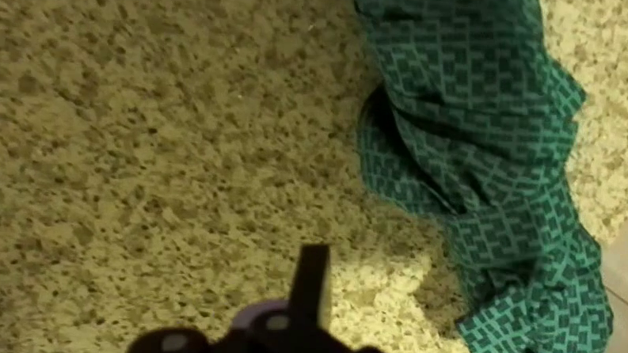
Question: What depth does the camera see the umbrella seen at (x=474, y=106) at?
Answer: 0.207 m

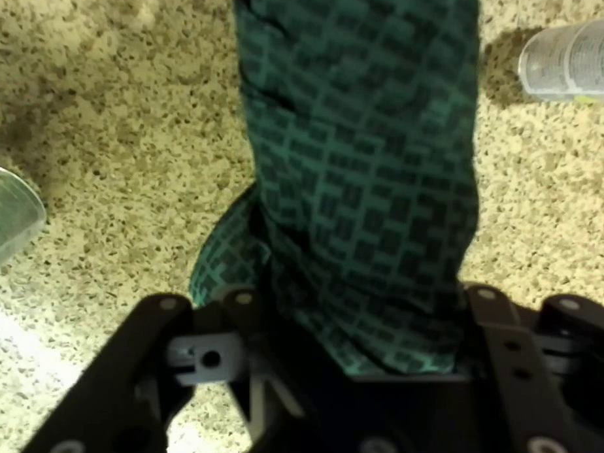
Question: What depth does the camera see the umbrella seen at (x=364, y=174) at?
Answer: 0.103 m

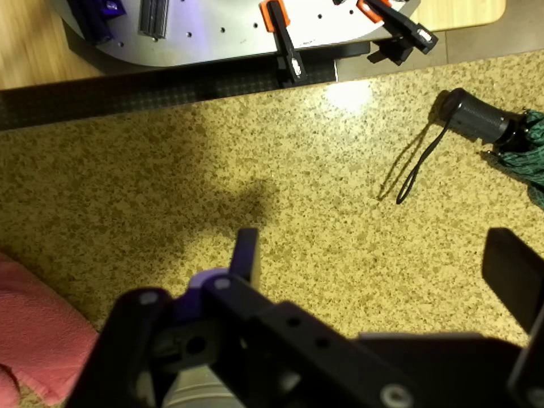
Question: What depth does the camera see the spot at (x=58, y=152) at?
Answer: 0.403 m

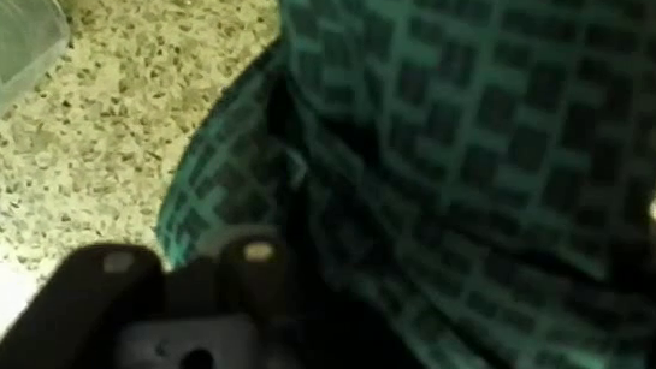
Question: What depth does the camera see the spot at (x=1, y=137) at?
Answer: 0.290 m

